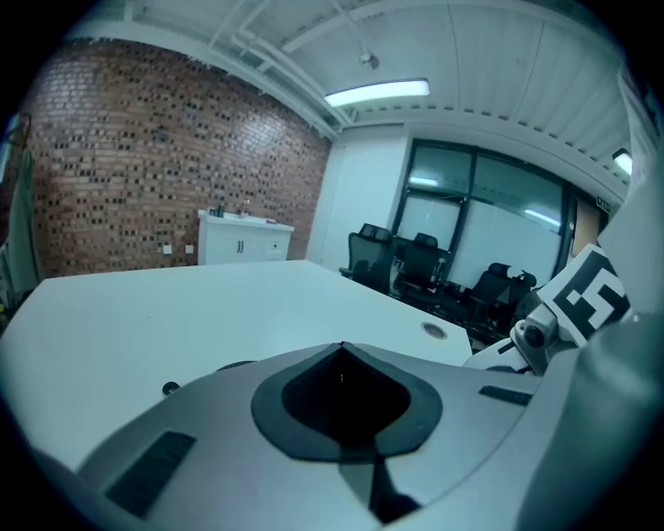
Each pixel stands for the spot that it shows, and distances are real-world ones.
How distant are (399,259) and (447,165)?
5.190ft

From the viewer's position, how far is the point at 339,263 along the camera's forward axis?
97.98 inches

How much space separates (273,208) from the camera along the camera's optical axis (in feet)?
6.66

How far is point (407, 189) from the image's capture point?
2.11m

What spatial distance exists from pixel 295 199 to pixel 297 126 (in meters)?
1.10

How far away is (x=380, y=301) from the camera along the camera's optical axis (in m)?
0.41

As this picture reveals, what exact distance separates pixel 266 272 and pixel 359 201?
83.56 inches

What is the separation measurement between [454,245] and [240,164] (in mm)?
2835

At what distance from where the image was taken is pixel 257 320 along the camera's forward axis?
0.753 ft

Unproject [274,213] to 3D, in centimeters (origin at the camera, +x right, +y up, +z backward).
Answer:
(-90.1, 74.2, -206.5)

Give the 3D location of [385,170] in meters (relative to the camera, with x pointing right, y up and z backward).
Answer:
(0.658, 1.340, -1.971)

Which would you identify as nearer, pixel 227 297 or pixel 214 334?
pixel 214 334

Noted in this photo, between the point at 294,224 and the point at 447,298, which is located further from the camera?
the point at 294,224

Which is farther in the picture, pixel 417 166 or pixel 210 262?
pixel 417 166

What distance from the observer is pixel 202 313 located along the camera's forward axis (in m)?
0.20

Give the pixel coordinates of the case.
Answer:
(238, 363)

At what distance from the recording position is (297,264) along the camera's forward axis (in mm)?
537

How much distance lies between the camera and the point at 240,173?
149.1 centimetres
